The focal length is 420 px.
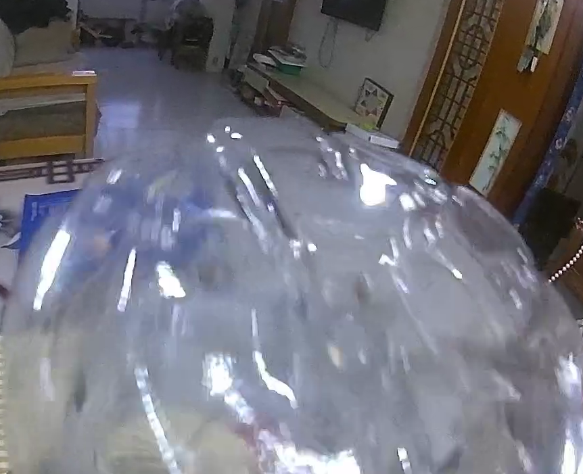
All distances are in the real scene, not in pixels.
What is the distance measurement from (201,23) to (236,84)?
3.716ft

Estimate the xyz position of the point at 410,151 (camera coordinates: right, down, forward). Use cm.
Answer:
(77.6, -56.2, 256.7)

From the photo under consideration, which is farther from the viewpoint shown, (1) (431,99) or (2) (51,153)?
(1) (431,99)

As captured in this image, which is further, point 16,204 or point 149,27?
point 149,27

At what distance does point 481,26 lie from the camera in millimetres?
1968

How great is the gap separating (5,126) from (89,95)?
447 mm

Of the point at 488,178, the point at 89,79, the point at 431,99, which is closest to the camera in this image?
the point at 89,79

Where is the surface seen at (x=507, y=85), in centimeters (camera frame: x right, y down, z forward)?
(119.4, -85.8, 192.7)

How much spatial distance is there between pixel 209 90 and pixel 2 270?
12.636 feet

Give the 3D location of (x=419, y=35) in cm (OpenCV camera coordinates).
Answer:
(89.7, -134.0, 242.6)

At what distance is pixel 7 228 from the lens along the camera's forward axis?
434mm

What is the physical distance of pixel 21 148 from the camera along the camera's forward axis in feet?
5.61

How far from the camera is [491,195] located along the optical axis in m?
2.13

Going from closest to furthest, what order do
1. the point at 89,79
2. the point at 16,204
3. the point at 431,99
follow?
the point at 16,204, the point at 89,79, the point at 431,99

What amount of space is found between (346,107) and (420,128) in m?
0.75

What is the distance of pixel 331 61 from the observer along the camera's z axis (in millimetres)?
3243

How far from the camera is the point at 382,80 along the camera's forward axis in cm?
278.6

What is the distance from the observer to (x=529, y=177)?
2.03 metres

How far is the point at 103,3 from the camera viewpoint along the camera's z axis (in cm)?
427.9

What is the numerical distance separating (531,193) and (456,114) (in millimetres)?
596

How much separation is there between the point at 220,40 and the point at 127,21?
1.26 m

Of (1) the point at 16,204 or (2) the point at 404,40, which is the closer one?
(1) the point at 16,204

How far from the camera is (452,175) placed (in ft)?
7.59
